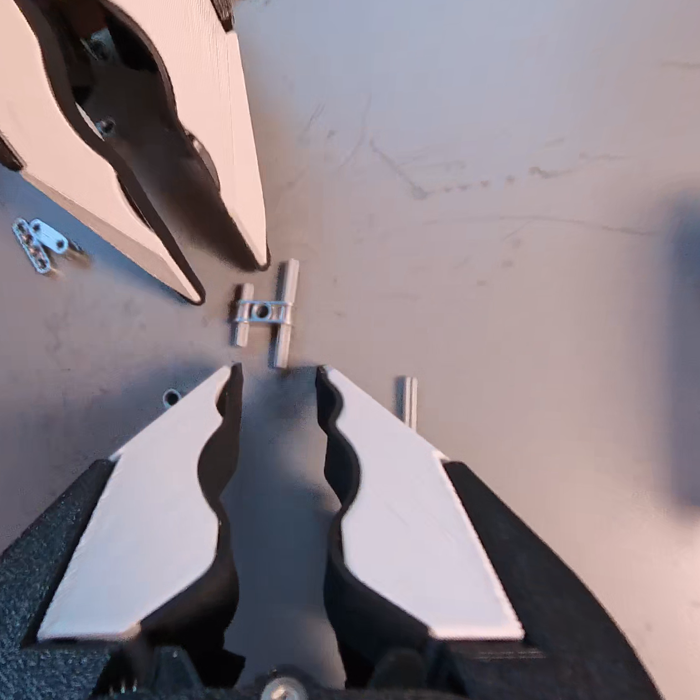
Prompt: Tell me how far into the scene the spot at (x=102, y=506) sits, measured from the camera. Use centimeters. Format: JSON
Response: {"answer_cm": 7.4}

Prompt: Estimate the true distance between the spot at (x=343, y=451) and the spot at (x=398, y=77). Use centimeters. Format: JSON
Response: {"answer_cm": 14.5}

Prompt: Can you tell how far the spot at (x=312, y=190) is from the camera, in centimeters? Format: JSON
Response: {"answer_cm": 17.7}

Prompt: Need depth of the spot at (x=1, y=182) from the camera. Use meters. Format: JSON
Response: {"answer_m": 0.203}

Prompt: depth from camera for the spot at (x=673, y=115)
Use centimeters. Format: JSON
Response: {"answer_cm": 16.3}

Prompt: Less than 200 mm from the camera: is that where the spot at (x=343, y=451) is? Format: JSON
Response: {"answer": true}

